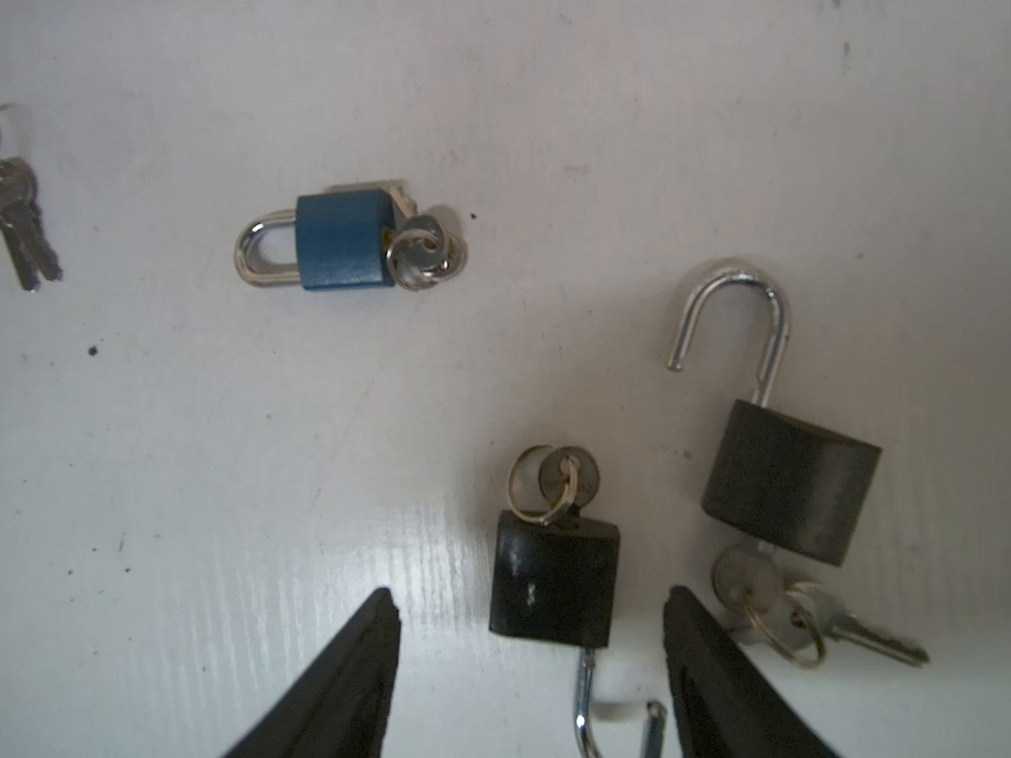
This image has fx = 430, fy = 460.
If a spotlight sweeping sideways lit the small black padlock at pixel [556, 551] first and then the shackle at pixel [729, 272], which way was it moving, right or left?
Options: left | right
right
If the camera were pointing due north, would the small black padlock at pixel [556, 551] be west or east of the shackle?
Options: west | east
west
